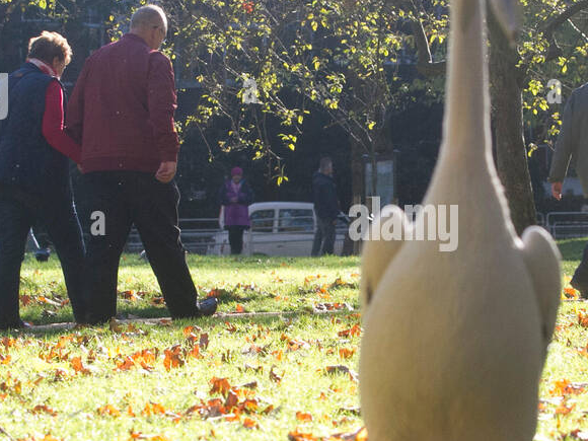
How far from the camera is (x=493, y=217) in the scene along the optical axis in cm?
398

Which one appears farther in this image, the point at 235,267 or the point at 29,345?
the point at 235,267

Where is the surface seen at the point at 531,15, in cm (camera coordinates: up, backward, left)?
(260, -1611, -301)

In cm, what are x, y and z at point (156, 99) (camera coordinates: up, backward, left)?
(95, -1027, 108)

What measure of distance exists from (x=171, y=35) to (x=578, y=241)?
14.0 meters

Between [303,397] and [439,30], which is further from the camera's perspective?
[439,30]

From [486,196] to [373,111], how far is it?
2048 centimetres

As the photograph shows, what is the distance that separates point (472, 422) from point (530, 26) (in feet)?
40.8

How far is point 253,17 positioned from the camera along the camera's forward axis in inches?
634

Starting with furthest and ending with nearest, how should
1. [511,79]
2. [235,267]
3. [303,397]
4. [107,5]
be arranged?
[107,5] > [235,267] > [511,79] > [303,397]

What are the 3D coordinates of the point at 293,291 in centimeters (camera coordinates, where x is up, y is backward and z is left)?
(-79, -1422, 0)

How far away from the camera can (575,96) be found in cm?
1265

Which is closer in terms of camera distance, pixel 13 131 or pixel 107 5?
pixel 13 131

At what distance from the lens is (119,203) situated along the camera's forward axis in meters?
10.4

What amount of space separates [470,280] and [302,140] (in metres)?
32.8

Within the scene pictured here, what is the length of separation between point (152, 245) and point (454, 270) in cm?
694

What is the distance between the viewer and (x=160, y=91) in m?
10.3

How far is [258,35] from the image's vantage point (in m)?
16.4

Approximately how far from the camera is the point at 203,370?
329 inches

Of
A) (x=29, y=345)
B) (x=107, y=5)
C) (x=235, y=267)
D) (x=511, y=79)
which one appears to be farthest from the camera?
(x=107, y=5)

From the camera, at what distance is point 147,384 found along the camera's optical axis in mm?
7801

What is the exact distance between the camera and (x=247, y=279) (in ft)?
48.9

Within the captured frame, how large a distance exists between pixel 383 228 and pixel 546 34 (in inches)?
464
